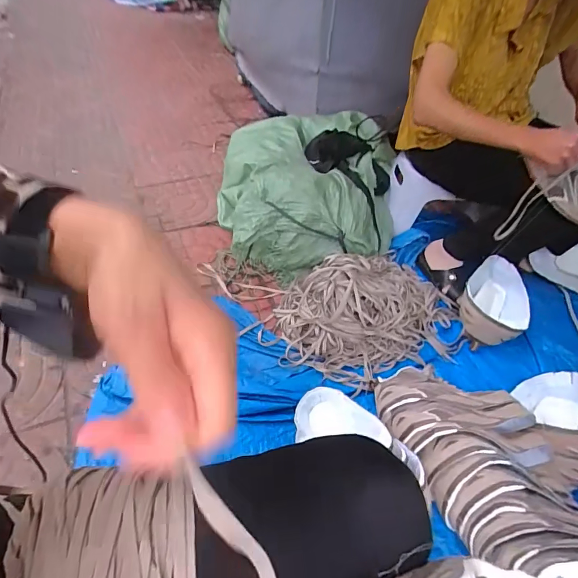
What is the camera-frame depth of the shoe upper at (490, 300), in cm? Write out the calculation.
Edge pixels: (494, 255), (494, 345)
Real span across the view ≈ 22.7 cm
Span in the image = 345 - 255 = 90 px
Focal length ≈ 390 px
Distance from the camera = focal length × real span / span in the image = 390 × 22.7 / 90 = 98.4 cm
